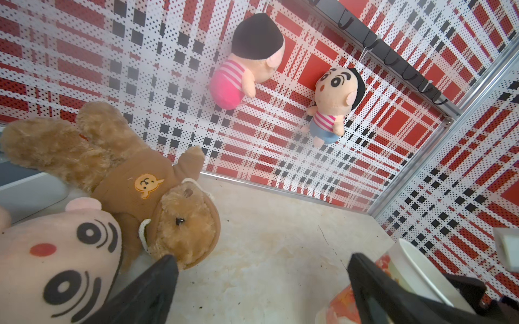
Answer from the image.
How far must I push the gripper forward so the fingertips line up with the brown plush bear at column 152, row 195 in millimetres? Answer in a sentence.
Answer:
In the gripper's forward direction, the gap from the tips to the brown plush bear at column 152, row 195 measures 161 millimetres.
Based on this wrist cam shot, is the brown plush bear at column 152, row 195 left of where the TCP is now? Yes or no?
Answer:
yes
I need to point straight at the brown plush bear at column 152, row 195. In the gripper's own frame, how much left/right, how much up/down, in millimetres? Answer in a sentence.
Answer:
In the tool frame, pointing the fingers straight at the brown plush bear at column 152, row 195 calls for a shift of 166 millimetres left and 80 millimetres down.
